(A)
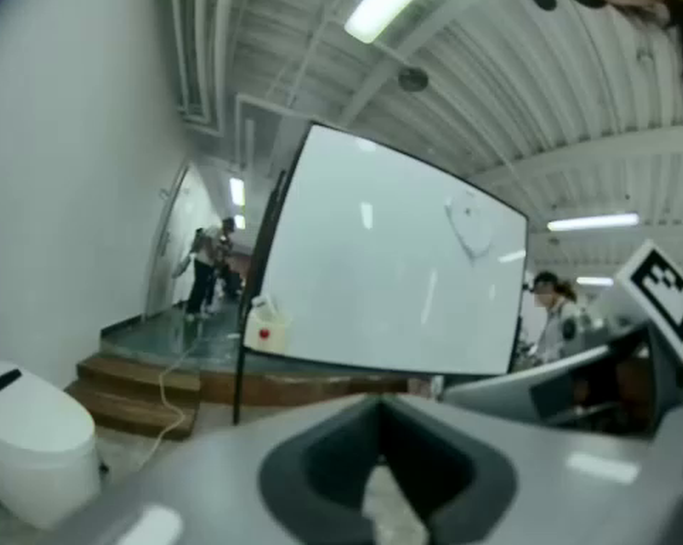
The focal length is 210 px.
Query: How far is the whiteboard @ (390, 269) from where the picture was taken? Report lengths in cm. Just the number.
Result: 76.2
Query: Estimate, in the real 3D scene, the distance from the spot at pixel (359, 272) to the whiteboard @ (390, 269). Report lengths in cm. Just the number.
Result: 11.7
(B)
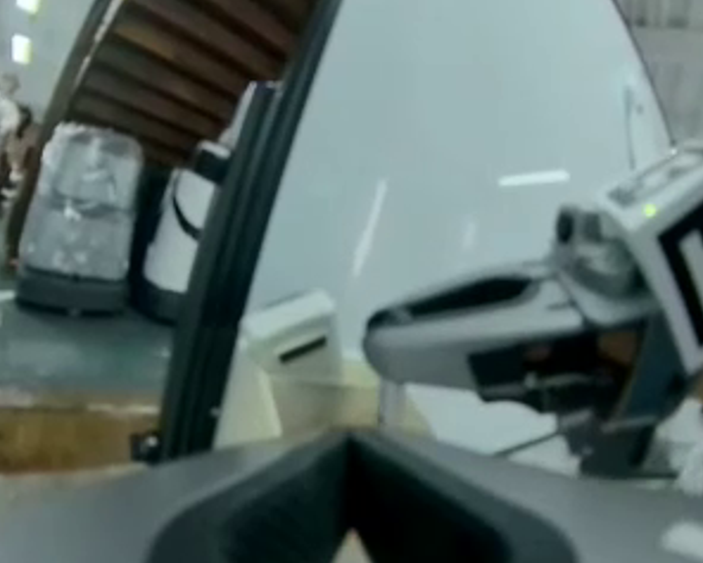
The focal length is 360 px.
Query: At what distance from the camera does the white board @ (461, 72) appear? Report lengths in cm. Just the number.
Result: 30.6
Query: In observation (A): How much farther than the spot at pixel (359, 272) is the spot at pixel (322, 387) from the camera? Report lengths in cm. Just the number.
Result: 104.7
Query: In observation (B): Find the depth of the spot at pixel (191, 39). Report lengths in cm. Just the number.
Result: 196.9
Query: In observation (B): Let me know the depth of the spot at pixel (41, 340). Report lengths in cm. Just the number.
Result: 133.8
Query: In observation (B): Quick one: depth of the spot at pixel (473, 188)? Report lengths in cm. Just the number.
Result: 34.3
